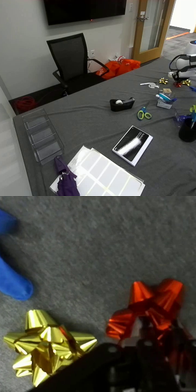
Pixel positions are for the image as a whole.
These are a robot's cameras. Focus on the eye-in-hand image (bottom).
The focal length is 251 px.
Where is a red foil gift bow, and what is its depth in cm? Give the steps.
Position in the image: (155, 306)
Opposite edges: (130, 299), (170, 326)
Span in the image = √((170 − 130)² + (326 − 299)²) = 48 px
Real span ≈ 3.2 cm
Depth = focal length × real span / span in the image = 251 × 3.2 / 48 = 16.7 cm
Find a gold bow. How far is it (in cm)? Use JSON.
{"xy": [49, 344], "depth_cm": 17.9}
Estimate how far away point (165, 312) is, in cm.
15.5
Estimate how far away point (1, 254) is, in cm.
16.6
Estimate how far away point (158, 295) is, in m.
0.158
